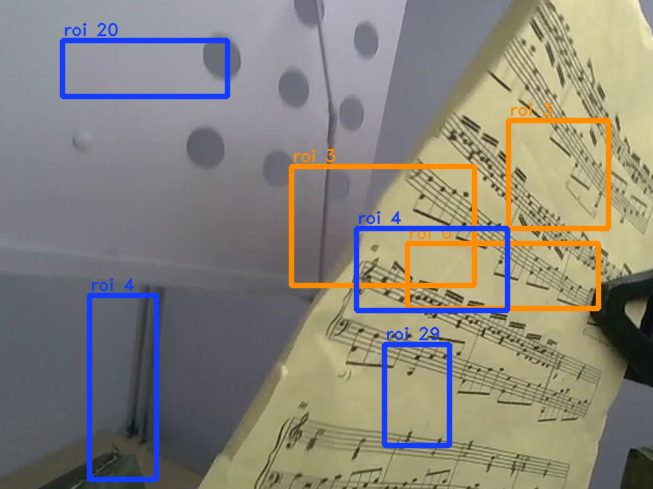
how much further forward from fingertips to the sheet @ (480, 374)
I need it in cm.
8.6 cm.

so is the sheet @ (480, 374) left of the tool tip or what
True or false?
False.

